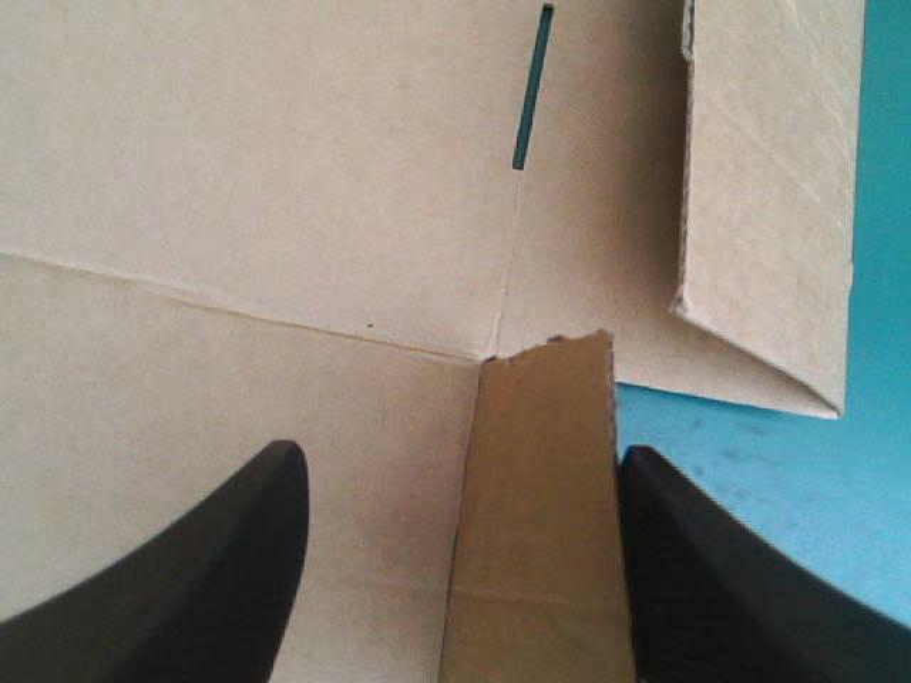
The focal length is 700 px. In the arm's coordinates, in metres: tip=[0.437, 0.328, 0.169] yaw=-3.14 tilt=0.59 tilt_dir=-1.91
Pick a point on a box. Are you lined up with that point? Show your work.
Box: pixel (274, 228)
Spot straight below the gripper: (394, 472)
Gap right in the picture ≈ -0.037 m
Gap up in the picture ≈ 0.068 m
Picture right, in the arm's axes = (cos(yaw), sin(yaw)) = (cos(-3.14), sin(-3.14)) = (-1.000, -0.002)
Picture up, in the arm's axes = (-sin(yaw), cos(yaw)) = (0.002, -1.000)
Move = gap right × picture right + gap up × picture up = -0.037 × (-1.000, -0.002) + 0.068 × (0.002, -1.000) = (0.037, -0.068) m
Target = tip + move = (0.437, 0.328) + (0.037, -0.068) = (0.474, 0.260) m
Distance to move = √(0.037² + (-0.068)²) = 0.077 m
Lined up (within 0.02 m)? 0.077 ≥ 0.02, so no
